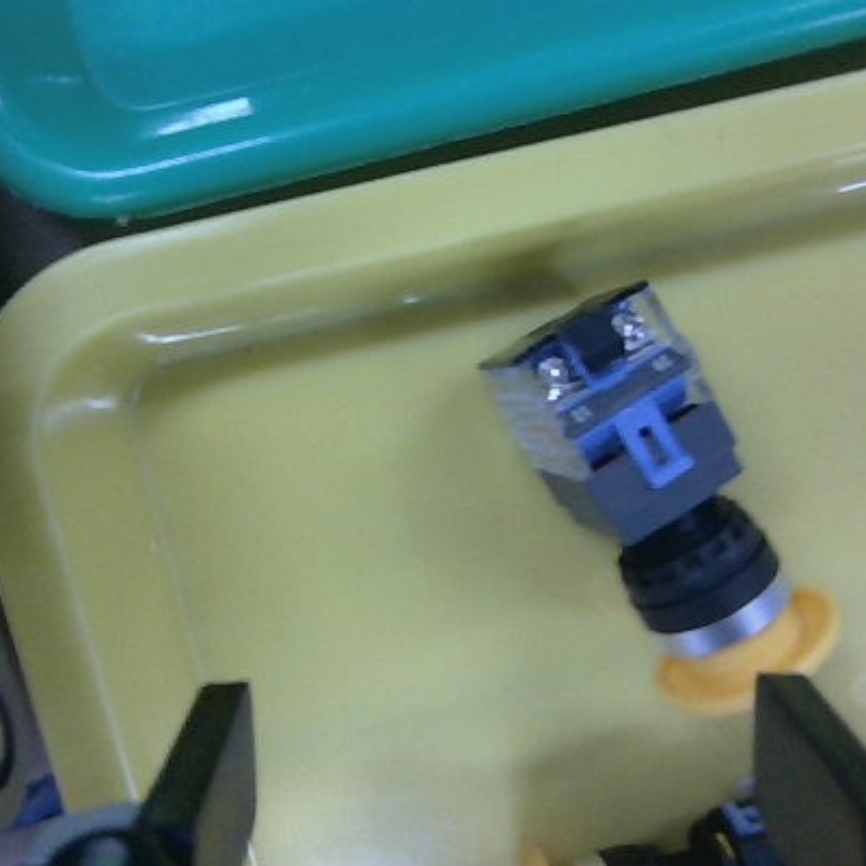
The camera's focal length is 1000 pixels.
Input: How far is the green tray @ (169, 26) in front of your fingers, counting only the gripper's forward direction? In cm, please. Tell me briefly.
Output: 5.4 cm forward.
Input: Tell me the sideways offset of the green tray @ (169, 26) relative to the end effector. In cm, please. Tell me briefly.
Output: Just about 6.3 cm to the left.
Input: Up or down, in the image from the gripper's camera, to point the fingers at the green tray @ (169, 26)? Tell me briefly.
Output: Head up to aim at the green tray @ (169, 26).
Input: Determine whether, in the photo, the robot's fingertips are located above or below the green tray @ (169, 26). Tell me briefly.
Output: The robot's fingertips appear below the green tray @ (169, 26) in the photo.
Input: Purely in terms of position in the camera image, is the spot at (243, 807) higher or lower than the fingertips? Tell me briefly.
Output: The spot at (243, 807) is lower in the camera image.
